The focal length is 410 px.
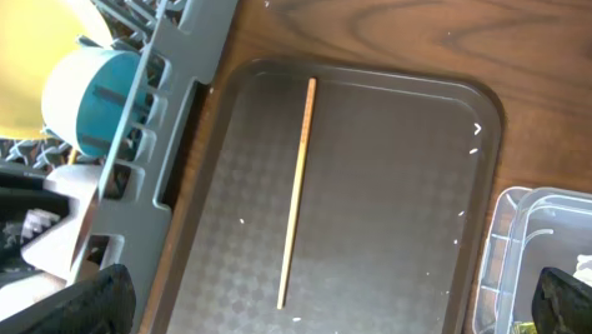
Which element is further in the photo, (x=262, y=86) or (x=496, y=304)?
(x=262, y=86)

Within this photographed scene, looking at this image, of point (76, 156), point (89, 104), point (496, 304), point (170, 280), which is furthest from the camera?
point (76, 156)

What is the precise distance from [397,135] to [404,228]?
9.2 centimetres

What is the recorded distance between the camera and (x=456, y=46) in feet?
1.30

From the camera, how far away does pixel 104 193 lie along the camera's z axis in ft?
1.29

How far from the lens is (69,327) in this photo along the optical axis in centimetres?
7.9

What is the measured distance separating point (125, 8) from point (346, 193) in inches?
14.75

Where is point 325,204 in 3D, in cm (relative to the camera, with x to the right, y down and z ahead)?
(3.1, 3.8, 41.4)

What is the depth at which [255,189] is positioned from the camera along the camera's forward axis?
44.6 cm

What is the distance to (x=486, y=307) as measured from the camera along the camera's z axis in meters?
0.34

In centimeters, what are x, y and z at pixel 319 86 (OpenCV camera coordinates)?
(2.6, -8.8, 44.3)

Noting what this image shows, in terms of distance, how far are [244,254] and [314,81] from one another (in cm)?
19.9

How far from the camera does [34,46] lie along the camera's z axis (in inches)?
18.46

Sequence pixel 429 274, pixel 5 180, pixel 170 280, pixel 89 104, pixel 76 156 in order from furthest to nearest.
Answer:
pixel 76 156, pixel 170 280, pixel 89 104, pixel 429 274, pixel 5 180

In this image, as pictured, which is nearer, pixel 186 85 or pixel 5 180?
pixel 5 180

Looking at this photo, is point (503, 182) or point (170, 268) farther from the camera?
point (170, 268)

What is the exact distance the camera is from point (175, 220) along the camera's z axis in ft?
1.57

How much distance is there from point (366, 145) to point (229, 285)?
20.4cm

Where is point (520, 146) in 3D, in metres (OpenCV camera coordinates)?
(0.207, -0.018, 0.358)

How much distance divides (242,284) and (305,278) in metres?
0.07

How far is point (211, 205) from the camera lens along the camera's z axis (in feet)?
1.51

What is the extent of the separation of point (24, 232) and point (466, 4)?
487mm

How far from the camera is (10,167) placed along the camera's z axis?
0.55 m
